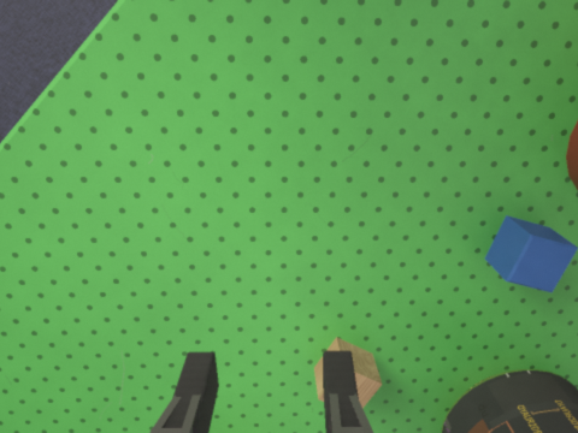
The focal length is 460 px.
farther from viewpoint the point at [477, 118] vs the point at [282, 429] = point at [282, 429]
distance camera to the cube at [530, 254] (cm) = 17.7
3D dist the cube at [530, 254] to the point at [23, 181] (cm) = 19.8
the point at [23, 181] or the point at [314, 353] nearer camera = point at [23, 181]
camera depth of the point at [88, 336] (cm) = 20.7
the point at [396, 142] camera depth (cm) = 17.9
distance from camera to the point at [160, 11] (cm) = 15.8
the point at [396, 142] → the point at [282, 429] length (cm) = 15.5
